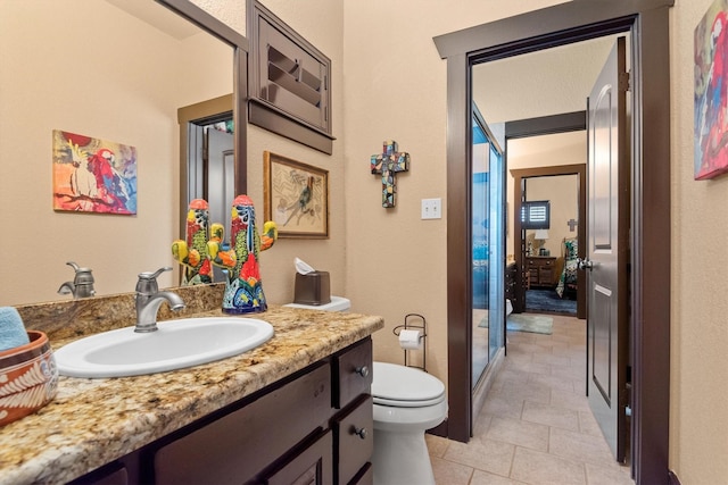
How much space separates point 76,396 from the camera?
1.74 feet

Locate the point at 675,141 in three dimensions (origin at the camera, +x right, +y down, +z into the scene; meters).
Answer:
(1.28, -0.42, 1.44)

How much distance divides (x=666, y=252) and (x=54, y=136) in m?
2.12

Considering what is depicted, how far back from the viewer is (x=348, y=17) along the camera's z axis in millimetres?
2125

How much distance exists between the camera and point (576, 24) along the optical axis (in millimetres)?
1601

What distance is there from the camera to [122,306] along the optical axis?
3.22 ft

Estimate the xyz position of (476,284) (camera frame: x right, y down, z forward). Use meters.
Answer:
(0.71, 0.27, 2.24)

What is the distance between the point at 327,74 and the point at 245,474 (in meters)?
1.91

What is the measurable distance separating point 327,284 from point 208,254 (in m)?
0.64

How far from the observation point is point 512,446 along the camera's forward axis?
5.90 feet

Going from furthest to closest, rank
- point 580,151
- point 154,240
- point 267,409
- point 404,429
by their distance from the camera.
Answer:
point 580,151
point 404,429
point 154,240
point 267,409

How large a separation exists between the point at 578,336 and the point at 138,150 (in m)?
4.32

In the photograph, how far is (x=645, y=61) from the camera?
58.4 inches

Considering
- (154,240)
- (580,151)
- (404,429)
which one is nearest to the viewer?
(154,240)

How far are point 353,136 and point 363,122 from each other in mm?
103

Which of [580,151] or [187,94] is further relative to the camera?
[580,151]

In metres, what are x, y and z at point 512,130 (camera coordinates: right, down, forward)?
(1.71, -1.30, 4.05)

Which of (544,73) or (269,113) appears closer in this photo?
(269,113)

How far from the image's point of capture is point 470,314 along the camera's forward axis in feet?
5.98

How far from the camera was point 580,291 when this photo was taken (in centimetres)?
462

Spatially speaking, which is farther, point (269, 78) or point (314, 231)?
point (314, 231)

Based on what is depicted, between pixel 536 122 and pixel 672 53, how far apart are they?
8.57ft

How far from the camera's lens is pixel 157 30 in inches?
43.8
